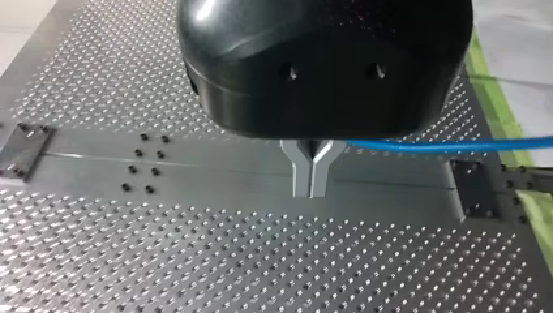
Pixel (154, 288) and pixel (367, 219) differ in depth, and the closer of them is pixel (154, 288).
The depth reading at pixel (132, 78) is 0.65 meters.
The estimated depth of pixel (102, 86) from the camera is 0.64 meters.
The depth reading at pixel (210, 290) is 0.44 meters.
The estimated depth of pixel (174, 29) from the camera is 0.75 meters.
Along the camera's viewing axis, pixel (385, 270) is 0.48 meters out.
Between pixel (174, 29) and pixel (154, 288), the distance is 0.50 meters.
